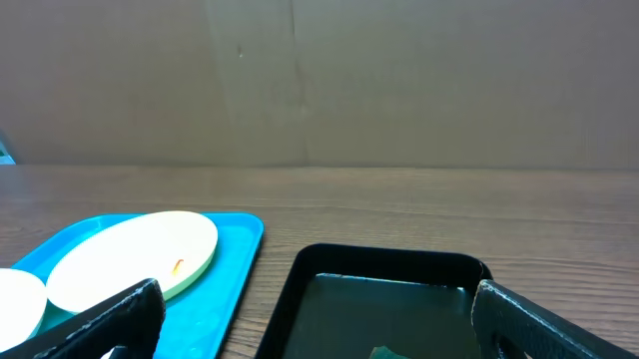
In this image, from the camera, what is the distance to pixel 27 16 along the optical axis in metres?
0.624

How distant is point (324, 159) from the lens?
2.103 feet

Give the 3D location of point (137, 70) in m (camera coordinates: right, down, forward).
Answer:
(-0.352, -0.212, 0.631)

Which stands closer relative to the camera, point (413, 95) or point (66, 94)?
point (413, 95)

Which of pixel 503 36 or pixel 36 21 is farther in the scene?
pixel 36 21

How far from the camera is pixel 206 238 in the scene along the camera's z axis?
41.7 centimetres

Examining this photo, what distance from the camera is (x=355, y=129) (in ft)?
1.972

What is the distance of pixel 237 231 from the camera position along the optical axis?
17.74 inches

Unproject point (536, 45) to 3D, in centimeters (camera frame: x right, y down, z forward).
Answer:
(33.3, -20.1, 48.5)

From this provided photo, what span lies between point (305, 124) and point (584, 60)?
17.78 inches

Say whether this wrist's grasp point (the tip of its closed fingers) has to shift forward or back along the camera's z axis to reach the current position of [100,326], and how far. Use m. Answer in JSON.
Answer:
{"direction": "back", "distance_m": 0.026}

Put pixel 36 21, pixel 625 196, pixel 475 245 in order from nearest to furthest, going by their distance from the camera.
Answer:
pixel 475 245 → pixel 625 196 → pixel 36 21

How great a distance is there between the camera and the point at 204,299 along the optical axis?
13.51 inches

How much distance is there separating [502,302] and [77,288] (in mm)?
425

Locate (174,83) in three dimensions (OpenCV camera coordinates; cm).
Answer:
(-27.7, -18.5, 62.8)

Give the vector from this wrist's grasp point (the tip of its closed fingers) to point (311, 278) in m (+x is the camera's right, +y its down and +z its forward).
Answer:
(-0.006, 0.075, 0.258)

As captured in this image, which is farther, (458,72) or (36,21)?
(36,21)

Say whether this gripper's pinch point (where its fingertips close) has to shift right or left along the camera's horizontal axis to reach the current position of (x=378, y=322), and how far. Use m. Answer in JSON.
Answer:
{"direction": "right", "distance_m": 0.058}

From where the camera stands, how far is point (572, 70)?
1.609 feet

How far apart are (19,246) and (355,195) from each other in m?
0.504

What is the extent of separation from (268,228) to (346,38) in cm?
33.3

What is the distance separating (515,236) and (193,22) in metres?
0.606

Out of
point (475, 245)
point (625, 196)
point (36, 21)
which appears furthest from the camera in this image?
point (36, 21)

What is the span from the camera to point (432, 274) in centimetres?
33.1

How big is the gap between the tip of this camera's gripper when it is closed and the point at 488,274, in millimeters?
263

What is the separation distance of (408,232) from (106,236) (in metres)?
0.403

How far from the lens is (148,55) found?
612 millimetres
